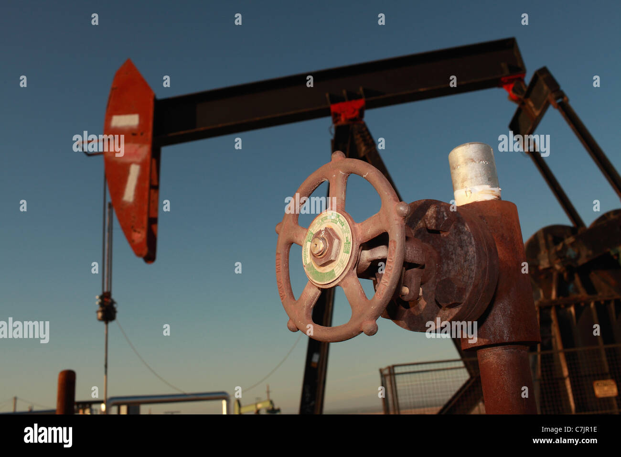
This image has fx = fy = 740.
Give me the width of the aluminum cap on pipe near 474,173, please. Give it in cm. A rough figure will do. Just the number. 6
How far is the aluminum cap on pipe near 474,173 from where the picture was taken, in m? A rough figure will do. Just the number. 0.91
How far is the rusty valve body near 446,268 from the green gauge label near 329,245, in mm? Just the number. 140
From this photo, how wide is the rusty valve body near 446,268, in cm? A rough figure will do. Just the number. 14
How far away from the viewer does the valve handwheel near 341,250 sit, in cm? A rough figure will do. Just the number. 83
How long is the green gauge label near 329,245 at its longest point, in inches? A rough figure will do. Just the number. 3
